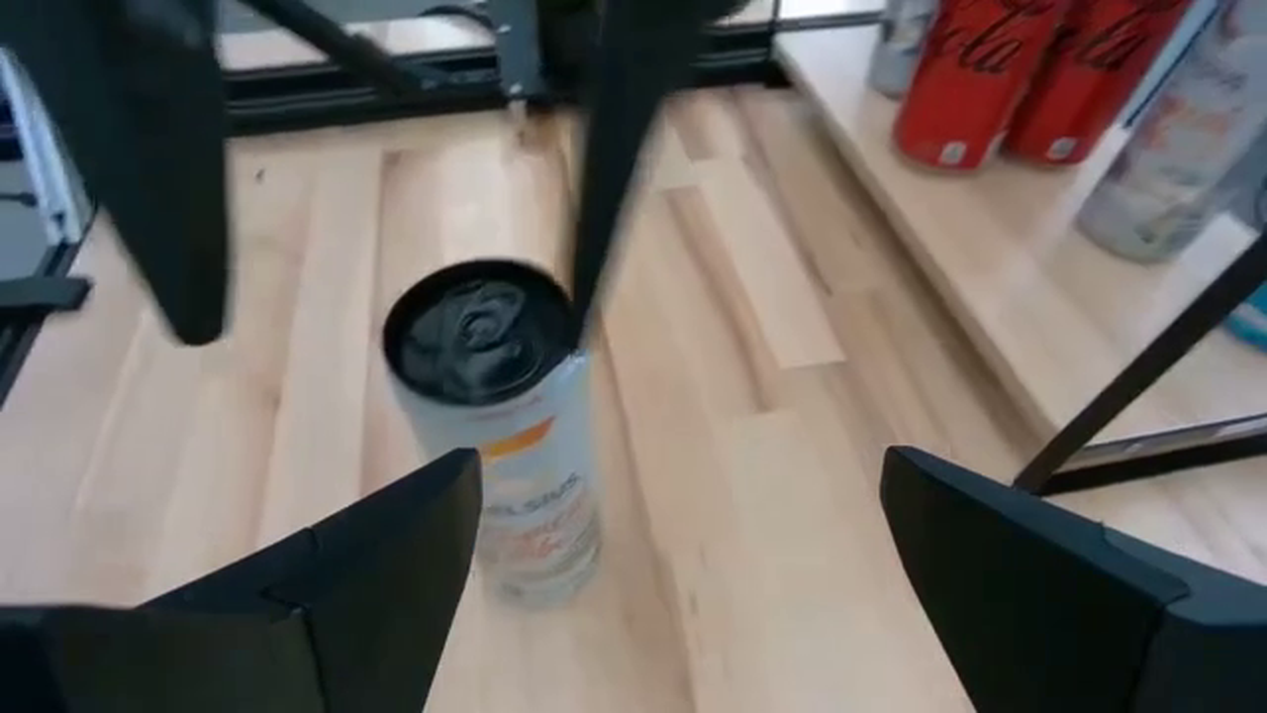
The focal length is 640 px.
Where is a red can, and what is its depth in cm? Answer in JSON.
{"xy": [992, 36], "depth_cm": 33.7}
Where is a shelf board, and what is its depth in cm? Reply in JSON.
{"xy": [1062, 307], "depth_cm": 33.7}
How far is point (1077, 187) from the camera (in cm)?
39.8
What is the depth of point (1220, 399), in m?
0.30
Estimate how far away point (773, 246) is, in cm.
43.3
